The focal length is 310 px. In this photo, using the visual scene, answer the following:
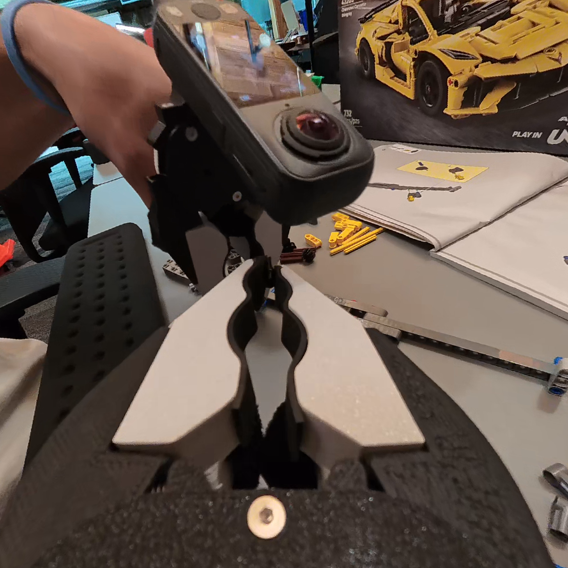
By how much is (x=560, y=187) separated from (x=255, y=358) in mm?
348

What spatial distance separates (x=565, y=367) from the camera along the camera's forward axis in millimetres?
166

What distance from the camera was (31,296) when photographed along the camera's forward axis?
41.5cm

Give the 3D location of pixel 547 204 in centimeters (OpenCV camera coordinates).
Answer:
(24.9, -7.4, 31.5)

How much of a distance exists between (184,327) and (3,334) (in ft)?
1.634

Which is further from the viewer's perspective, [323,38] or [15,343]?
[323,38]

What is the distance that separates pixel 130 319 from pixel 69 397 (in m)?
0.076

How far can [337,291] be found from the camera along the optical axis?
280mm

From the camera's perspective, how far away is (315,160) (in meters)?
0.106

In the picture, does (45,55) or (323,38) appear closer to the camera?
(45,55)

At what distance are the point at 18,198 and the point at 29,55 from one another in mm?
1210

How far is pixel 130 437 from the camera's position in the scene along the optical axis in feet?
0.204

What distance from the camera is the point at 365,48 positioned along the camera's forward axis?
1.647 ft

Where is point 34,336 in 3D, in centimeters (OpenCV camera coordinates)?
(-101.7, 21.9, 122.1)

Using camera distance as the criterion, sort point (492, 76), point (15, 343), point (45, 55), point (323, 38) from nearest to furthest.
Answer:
1. point (45, 55)
2. point (15, 343)
3. point (492, 76)
4. point (323, 38)

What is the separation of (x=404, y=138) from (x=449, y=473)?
558 mm

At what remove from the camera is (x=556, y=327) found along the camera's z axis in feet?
0.697

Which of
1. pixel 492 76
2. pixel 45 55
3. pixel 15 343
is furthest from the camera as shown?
pixel 492 76

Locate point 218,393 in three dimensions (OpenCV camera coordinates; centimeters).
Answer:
(-1.6, 2.7, 7.3)

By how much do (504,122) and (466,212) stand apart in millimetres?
189

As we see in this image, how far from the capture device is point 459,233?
0.969 feet

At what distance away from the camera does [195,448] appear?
0.062 meters
